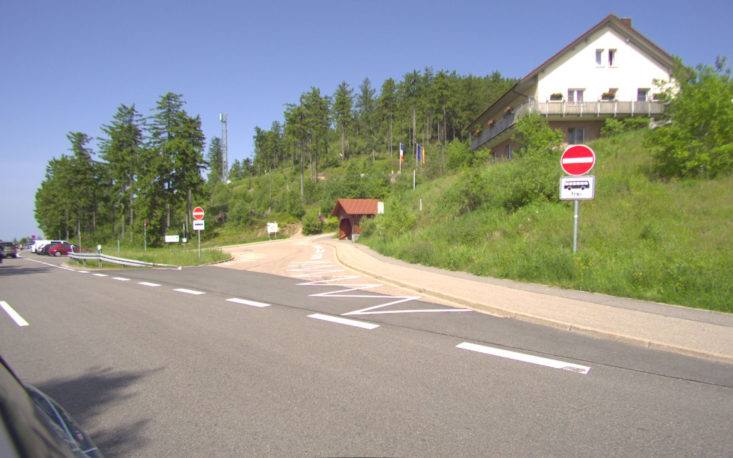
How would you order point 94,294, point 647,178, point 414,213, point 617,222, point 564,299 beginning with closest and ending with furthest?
1. point 564,299
2. point 94,294
3. point 617,222
4. point 647,178
5. point 414,213

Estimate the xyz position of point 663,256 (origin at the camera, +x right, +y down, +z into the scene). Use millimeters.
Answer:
(6921, 640, 8706)

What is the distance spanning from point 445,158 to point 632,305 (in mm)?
42499

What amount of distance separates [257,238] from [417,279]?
4584cm

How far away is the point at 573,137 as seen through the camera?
27060 millimetres

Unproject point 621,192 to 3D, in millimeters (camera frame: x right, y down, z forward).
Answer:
(8461, -1119, 12358)

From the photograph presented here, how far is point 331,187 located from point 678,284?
5384cm

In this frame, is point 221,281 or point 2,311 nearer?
point 2,311

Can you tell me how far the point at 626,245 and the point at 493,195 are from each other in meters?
8.05

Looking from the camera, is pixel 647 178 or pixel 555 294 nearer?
pixel 555 294

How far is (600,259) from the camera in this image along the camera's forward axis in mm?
8324

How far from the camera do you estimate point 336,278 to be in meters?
12.5

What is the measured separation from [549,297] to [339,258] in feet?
44.3

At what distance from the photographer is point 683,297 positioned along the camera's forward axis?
6.60 m

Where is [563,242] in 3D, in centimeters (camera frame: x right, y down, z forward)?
(624, 44, 1172)

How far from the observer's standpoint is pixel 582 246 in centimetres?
1086

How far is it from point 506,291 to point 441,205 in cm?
1463

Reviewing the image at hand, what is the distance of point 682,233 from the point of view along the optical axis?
32.8 ft

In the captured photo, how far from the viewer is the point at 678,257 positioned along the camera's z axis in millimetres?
7958

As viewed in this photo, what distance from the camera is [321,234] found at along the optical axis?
56013 mm

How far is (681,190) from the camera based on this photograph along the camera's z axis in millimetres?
13172

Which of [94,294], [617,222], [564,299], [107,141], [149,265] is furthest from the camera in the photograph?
[107,141]

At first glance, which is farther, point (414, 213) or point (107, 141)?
point (107, 141)
